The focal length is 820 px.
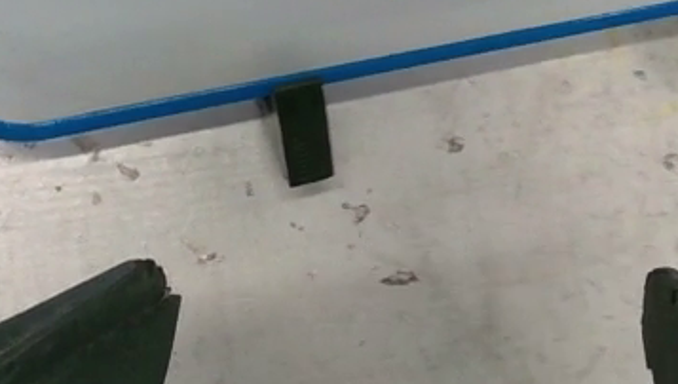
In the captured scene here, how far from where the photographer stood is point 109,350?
0.124m

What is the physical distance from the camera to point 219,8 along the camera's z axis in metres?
0.195

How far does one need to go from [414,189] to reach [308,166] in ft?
0.140

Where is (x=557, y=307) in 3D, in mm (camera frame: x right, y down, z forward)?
(70, 37, 258)

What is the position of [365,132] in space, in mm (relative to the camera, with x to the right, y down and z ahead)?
(9, -18, 249)

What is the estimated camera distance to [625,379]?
0.260m

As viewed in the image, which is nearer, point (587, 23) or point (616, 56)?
point (587, 23)

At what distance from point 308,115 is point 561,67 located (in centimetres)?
9.5

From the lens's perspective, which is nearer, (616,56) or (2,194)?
(2,194)

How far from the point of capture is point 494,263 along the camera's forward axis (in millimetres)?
255

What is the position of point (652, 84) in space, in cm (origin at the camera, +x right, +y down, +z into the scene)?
(10.7, -3.7, 27.0)

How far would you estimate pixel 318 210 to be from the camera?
24.5 cm

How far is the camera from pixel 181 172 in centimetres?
23.9

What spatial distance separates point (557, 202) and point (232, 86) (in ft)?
0.365

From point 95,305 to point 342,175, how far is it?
0.133m

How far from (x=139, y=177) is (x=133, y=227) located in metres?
0.014

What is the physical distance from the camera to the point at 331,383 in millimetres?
243

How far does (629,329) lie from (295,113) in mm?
133

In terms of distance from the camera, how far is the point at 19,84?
0.196m

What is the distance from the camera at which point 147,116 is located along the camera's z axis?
21.7 centimetres
